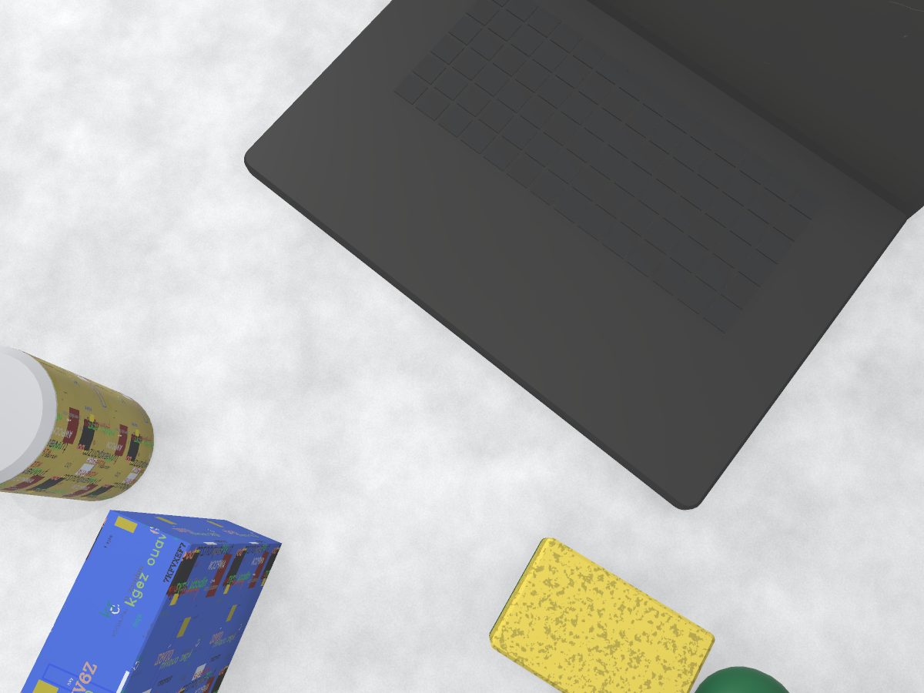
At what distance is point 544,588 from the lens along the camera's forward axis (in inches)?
16.26

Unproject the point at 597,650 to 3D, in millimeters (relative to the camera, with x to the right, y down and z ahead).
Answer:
(70, 158, 405)

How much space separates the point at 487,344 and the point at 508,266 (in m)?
0.051

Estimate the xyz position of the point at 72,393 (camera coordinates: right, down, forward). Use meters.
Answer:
(-0.189, 0.023, 0.378)

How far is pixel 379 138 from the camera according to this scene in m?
0.506

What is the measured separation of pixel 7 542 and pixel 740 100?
0.529 m

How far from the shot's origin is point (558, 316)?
0.475 metres

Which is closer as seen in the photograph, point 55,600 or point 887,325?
point 55,600

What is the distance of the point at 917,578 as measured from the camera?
0.448 m

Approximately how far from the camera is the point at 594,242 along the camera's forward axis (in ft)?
1.597

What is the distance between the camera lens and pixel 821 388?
18.70 inches

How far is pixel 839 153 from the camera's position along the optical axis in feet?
1.598

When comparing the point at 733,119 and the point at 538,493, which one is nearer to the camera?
the point at 538,493

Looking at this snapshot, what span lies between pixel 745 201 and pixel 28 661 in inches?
19.91

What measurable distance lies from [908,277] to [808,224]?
0.238ft

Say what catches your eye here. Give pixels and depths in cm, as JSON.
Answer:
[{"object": "laptop", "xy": [621, 195], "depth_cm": 49.3}]

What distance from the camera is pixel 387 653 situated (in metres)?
0.441
